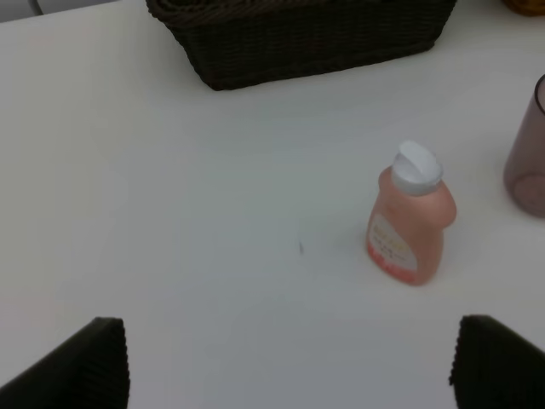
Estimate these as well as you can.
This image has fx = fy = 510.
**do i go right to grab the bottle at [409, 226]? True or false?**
true

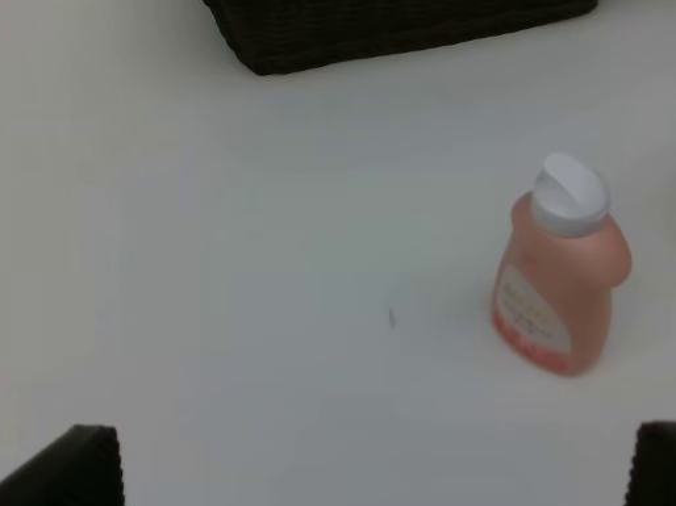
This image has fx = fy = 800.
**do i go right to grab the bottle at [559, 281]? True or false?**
true

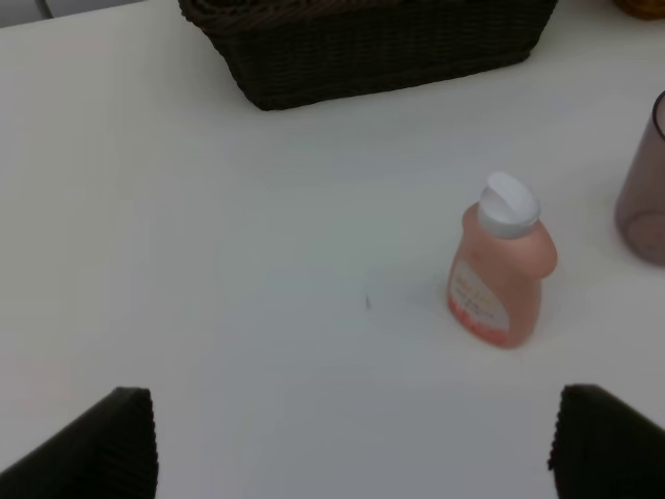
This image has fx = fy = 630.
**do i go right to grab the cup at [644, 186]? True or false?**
true

